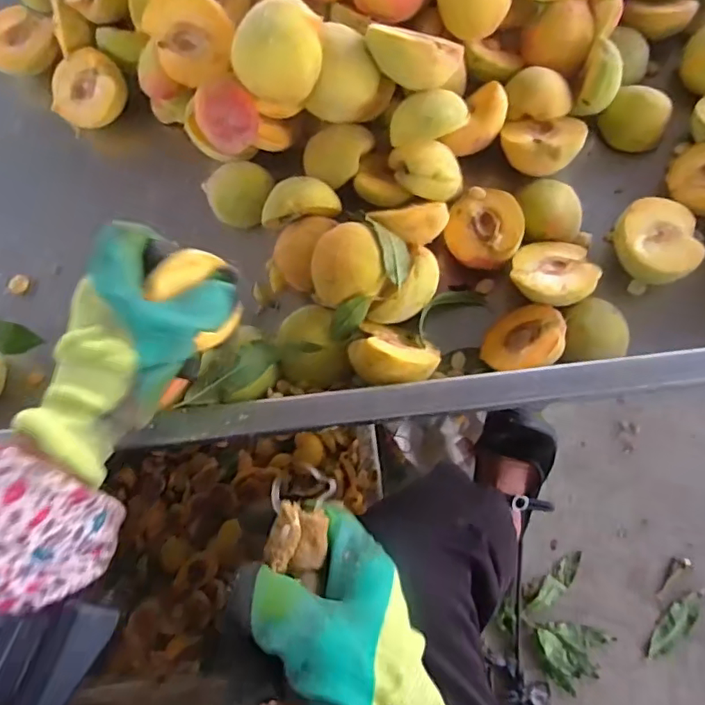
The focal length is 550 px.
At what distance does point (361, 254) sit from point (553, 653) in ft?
2.01

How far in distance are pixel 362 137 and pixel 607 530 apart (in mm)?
610

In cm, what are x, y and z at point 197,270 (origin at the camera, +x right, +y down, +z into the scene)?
(-9.3, -5.0, 34.3)

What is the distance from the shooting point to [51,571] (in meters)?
0.30

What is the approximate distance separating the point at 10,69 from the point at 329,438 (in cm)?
47.3

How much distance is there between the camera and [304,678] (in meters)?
0.25

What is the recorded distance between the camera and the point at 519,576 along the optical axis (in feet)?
2.40

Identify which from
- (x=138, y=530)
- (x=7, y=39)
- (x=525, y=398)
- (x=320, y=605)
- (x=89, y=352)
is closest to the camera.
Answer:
(x=320, y=605)

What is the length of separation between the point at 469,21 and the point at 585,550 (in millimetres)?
654

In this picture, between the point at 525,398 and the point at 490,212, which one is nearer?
the point at 525,398

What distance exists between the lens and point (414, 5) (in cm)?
42.3

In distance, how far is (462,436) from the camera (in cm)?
75.5

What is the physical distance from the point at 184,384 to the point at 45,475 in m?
0.12

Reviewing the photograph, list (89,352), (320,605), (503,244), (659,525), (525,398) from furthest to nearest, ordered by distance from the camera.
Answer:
(659,525) > (503,244) > (525,398) > (89,352) > (320,605)

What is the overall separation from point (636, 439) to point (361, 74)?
63.5 cm

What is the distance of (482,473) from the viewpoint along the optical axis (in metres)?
0.67

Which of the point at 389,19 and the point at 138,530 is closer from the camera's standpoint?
the point at 389,19

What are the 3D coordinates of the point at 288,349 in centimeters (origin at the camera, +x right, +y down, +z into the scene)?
(-4.4, -0.3, 39.9)

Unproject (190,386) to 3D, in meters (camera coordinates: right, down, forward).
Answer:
(-0.111, 0.023, 0.396)

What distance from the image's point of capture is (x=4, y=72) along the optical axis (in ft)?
1.73

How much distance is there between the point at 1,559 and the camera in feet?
0.91

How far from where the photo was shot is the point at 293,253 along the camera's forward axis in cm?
41.2

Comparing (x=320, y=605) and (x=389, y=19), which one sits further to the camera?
(x=389, y=19)
